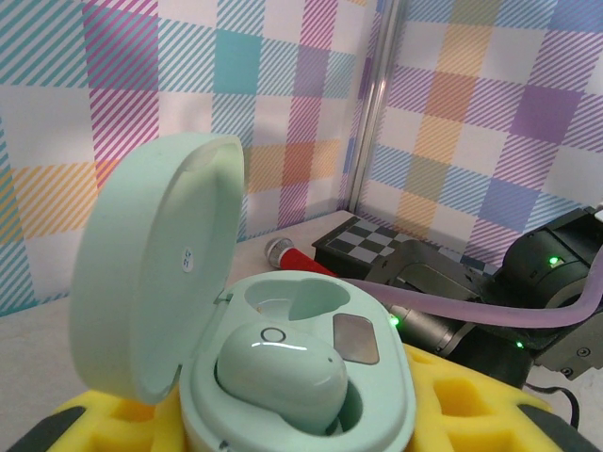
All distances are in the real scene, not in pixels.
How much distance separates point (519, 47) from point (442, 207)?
0.331 meters

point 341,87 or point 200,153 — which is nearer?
point 200,153

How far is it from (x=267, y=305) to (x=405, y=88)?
2.728 feet

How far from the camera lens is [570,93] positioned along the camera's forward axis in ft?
2.051

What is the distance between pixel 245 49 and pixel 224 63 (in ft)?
0.145

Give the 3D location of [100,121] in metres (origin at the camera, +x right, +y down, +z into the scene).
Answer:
(-0.242, -0.131, 0.453)

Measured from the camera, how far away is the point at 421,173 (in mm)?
833

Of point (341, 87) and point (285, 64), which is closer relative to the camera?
point (285, 64)

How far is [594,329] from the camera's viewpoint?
19.8 centimetres

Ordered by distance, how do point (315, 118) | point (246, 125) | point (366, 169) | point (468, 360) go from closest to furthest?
point (468, 360) < point (246, 125) < point (315, 118) < point (366, 169)

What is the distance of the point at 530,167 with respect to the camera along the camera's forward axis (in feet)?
2.253

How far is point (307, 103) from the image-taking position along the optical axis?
2.355 ft

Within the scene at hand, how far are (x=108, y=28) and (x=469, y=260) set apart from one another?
637 mm

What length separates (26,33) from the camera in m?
0.374

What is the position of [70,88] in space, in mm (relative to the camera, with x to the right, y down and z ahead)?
(-258, -158, 417)

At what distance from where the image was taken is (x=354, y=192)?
3.063 feet

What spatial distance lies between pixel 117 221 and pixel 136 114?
0.493 meters

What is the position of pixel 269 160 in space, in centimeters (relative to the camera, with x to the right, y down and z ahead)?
(-4.9, -12.6, 69.8)

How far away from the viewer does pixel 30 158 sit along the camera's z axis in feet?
1.355

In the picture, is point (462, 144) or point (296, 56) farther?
point (462, 144)

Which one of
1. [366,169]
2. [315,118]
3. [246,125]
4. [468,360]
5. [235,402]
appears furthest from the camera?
[366,169]

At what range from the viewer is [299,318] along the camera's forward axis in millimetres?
94

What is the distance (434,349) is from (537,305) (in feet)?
0.219
